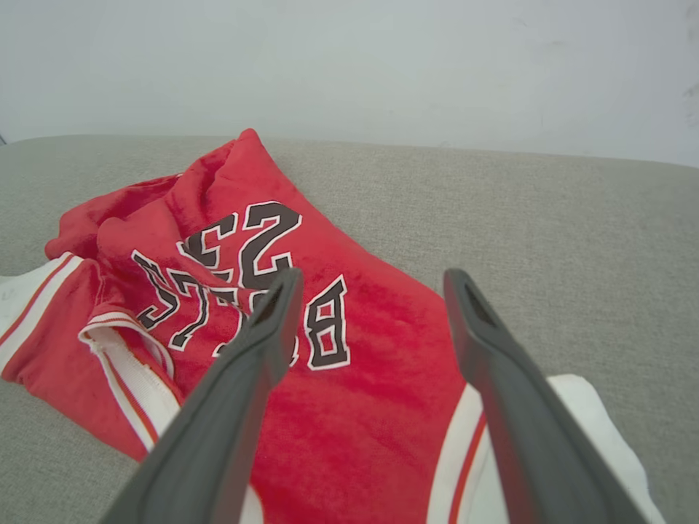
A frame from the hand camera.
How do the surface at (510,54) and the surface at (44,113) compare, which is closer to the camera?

Closer: the surface at (510,54)

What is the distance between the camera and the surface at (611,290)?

The camera is 236 millimetres from the surface at (611,290).

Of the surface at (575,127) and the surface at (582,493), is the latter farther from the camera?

No

